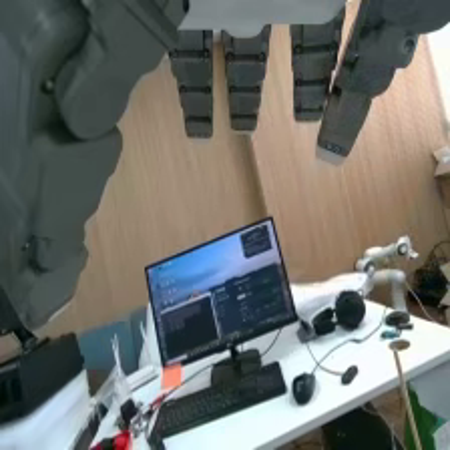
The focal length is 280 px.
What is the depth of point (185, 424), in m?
0.841
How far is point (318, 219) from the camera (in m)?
2.703
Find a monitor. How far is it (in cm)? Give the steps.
Position in the image: (219, 294)
Endpoints: (154, 320), (283, 268)
Span in pixels = √((283 - 154)² + (320 - 268)²) = 139 px
Physical span ≈ 52.7 cm
Depth = focal length × physical span / span in pixels = 280 × 52.7 / 139 = 106.2 cm
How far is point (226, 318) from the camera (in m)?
1.065
